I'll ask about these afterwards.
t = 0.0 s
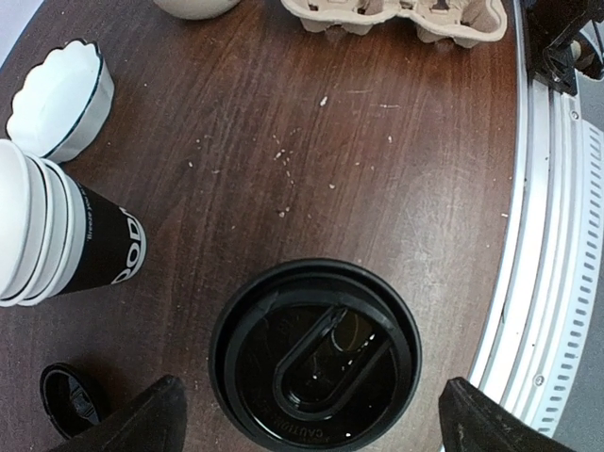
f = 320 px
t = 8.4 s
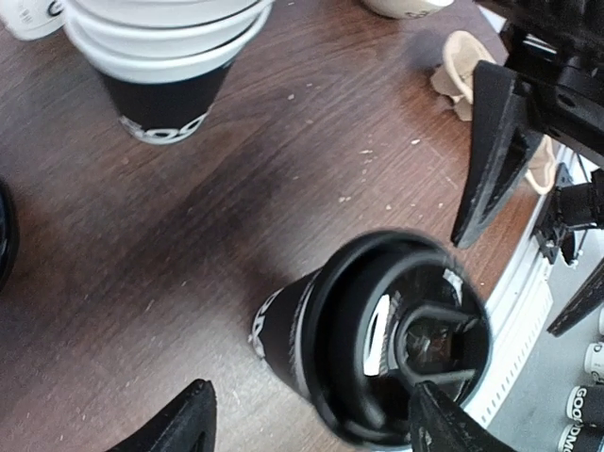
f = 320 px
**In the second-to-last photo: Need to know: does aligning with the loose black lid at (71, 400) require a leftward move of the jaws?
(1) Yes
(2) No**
(1) Yes

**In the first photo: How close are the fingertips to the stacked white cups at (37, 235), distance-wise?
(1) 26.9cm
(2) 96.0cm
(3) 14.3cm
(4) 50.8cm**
(3) 14.3cm

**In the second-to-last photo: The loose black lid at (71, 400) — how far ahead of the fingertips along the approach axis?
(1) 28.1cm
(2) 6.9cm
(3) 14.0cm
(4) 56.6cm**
(2) 6.9cm

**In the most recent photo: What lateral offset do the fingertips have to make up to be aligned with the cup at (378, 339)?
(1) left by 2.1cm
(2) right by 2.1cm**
(2) right by 2.1cm

